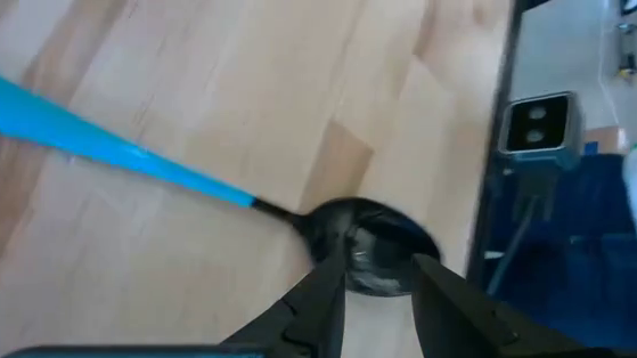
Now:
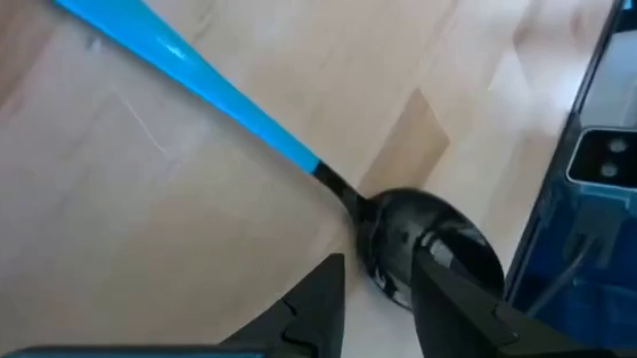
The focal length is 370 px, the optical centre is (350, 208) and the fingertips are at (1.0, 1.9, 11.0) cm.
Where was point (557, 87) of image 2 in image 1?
[476, 74]
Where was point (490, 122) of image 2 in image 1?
[410, 124]
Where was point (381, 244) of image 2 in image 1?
[324, 248]
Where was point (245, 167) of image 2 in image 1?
[200, 214]
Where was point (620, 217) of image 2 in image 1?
[554, 173]
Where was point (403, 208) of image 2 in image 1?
[335, 215]
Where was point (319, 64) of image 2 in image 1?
[240, 124]
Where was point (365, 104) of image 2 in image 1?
[287, 143]
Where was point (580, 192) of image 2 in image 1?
[517, 160]
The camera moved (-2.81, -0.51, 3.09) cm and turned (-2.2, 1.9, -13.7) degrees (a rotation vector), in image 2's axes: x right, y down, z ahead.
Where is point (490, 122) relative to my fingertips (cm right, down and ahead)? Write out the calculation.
In image 1: (410, 124)
Lens distortion: small
Corrected for the turn = (410, 124) rotated by (2.2, -1.9, 13.7) degrees = (418, 125)
Shift in x = 418 - 490 = -72 px
Pixels from centre = 418 - 350 = 68 px
Depth = (focal length · move right - pixels from centre · move ahead) / shift = (370 · (-2.81) - 68 · 3.09) / (-72) = (-1039.7 - 210.12) / (-72) = -1249.82 / (-72) = 17.4 cm
Right of the camera = (x - centre x) · depth / focal length = (490 - 350) · 17.4 / 370 = 6.6 cm
Down from the camera = (y - centre y) · depth / focal length = (122 - 208) · 17.4 / 370 = -4.0 cm
Offset = (right, down, depth) - fingertips = (6.6, -4.0, 17.4) - (1.0, 1.9, 11.0) = (5.6, -5.9, 6.4) cm
Between the fingers? no
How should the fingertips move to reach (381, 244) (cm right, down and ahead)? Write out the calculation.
In image 1: (324, 248)
Lens distortion: small
Corrected for the turn = (324, 248) rotated by (2.2, -1.9, 13.7) degrees = (305, 225)
Shift in x = 305 - 381 = -76 px
Pixels from centre = 305 - 350 = -45 px
Depth = (focal length · move right - pixels from centre · move ahead) / shift = (370 · (-2.81) - (-45) · 3.09) / (-76) = (-1039.7 - (-139.05)) / (-76) = -900.65 / (-76) = 11.9 cm
Right of the camera = (x - centre x) · depth / focal length = (381 - 350) · 11.9 / 370 = 1.0 cm
Down from the camera = (y - centre y) · depth / focal length = (244 - 208) · 11.9 / 370 = 1.2 cm
Offset = (right, down, depth) - fingertips = (1.0, 1.2, 11.9) - (1.0, 1.9, 11.0) = (0.0, -0.7, 0.9) cm
Between the fingers? maybe
